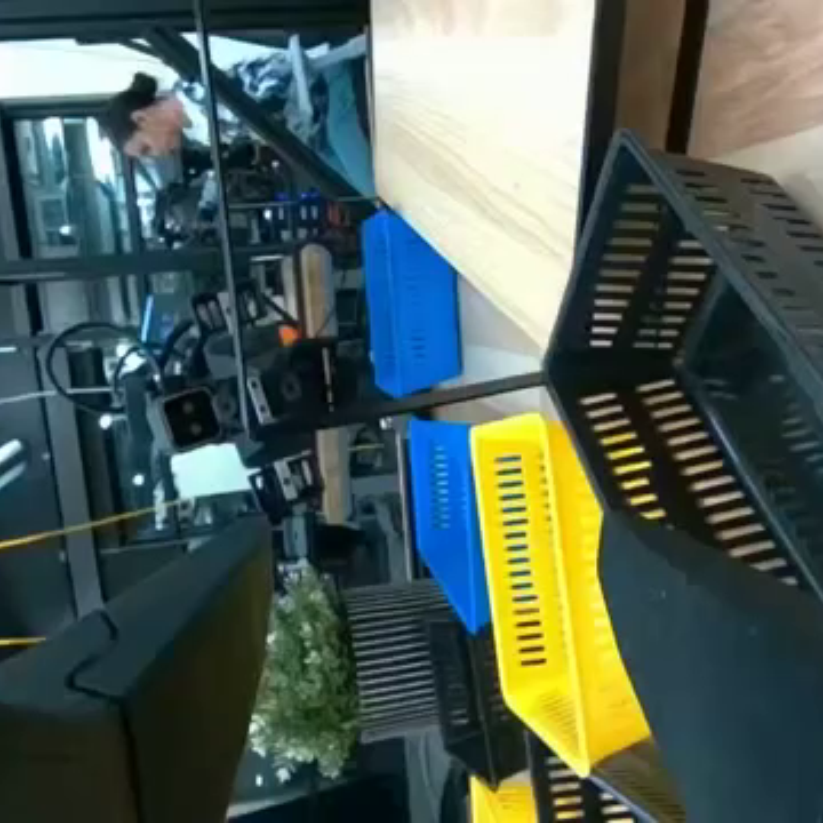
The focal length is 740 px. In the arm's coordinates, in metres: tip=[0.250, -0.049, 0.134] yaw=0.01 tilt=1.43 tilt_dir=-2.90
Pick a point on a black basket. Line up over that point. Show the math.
Black basket: pixel (780, 426)
Going straight down, the gripper lands: right of the picture
Offset right in the picture ≈ -0.105 m
Offset up in the picture ≈ -0.061 m
Picture right, in the arm's axes = (cos(yaw), sin(yaw)) = (cos(0.01), sin(0.01)) = (1.000, 0.010)
Picture up, in the arm's axes = (-sin(yaw), cos(yaw)) = (-0.010, 1.000)
Move = offset right · picture right + offset up · picture up = -0.105 · (1.000, 0.010) + (-0.061) · (-0.010, 1.000) = (-0.104, -0.062) m
Goal = tip + move = (0.250, -0.049) + (-0.104, -0.062) = (0.146, -0.111) m
Distance to move = √((-0.104)² + (-0.062)²) = 0.121 m
Lined up before the move (within 0.02 m)? 0.121 ≥ 0.02, so no
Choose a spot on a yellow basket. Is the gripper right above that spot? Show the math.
Yellow basket: pixel (531, 604)
Going straight down, the gripper lands: right of the picture
Offset right in the picture ≈ -0.195 m
Offset up in the picture ≈ -0.236 m
Picture right, in the arm's axes = (cos(yaw), sin(yaw)) = (cos(0.01), sin(0.01)) = (1.000, 0.010)
Picture up, in the arm's axes = (-sin(yaw), cos(yaw)) = (-0.010, 1.000)
Move = offset right · picture right + offset up · picture up = -0.195 · (1.000, 0.010) + (-0.236) · (-0.010, 1.000) = (-0.193, -0.238) m
Goal = tip + move = (0.250, -0.049) + (-0.193, -0.238) = (0.057, -0.287) m
Distance to move = √((-0.193)² + (-0.238)²) = 0.306 m
Lined up (within 0.02 m)? 0.306 ≥ 0.02, so no
